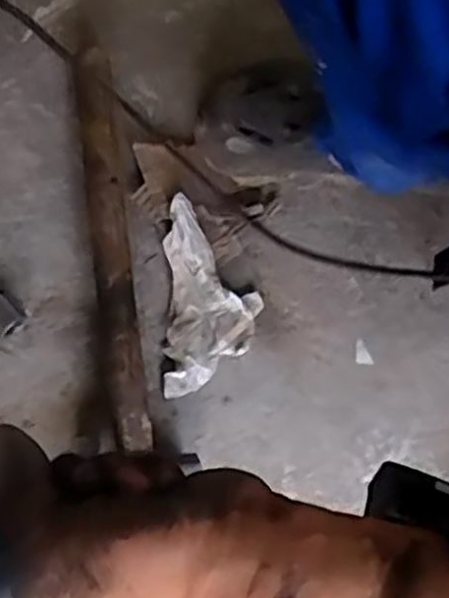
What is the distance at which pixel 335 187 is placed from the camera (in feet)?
2.263

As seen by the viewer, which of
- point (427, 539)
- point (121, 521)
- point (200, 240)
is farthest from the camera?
point (200, 240)

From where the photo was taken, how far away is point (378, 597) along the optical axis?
0.709 feet

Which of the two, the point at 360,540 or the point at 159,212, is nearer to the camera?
the point at 360,540

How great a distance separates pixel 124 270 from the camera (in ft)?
1.987

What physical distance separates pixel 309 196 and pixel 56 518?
1.684 feet

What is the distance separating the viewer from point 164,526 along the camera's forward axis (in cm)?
21.5

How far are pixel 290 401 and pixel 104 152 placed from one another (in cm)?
26.7

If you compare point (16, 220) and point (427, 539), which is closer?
point (427, 539)

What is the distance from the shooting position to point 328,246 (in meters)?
0.686

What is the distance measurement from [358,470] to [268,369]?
0.379ft

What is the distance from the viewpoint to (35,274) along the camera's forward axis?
634 mm

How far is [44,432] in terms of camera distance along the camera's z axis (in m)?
0.600

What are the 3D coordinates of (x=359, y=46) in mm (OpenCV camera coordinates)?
(56, -108, 338)

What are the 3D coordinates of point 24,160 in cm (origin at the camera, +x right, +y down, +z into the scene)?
(-18.1, -12.4, 64.7)

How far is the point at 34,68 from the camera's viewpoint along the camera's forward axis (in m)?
0.677

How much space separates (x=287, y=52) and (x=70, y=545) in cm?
61.1

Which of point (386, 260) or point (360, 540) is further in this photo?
point (386, 260)

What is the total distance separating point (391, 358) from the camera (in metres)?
0.651

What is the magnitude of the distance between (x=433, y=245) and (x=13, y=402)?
39.8cm

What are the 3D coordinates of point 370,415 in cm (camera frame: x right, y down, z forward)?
(12.4, 10.3, 64.8)

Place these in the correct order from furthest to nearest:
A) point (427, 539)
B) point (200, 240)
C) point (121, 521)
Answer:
point (200, 240)
point (427, 539)
point (121, 521)

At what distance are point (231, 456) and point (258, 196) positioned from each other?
234 millimetres
